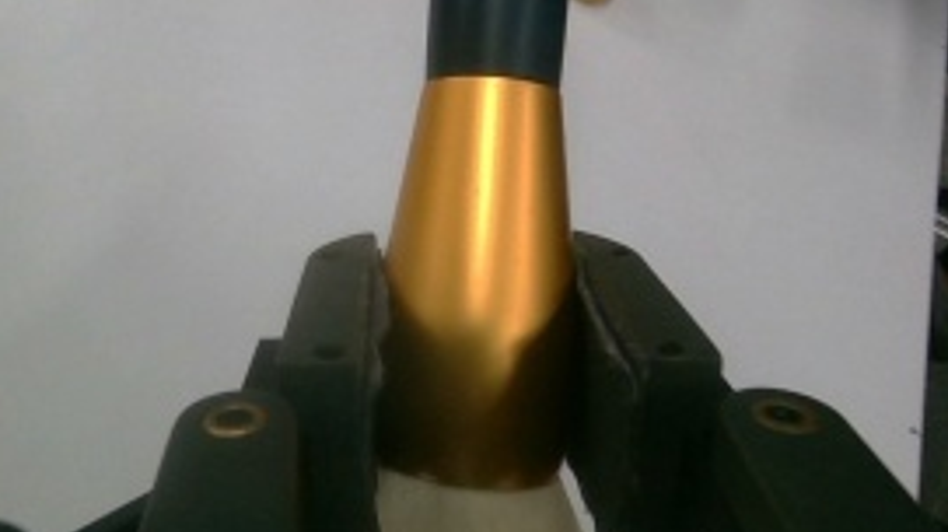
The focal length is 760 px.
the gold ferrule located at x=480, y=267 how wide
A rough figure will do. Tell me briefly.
Width-wise, the gold ferrule located at x=480, y=267 comes in at 2 centimetres.
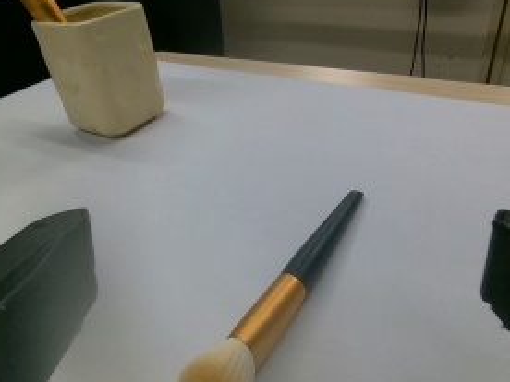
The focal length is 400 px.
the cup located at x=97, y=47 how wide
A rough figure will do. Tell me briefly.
Width-wise, the cup located at x=97, y=47 comes in at 10 centimetres.
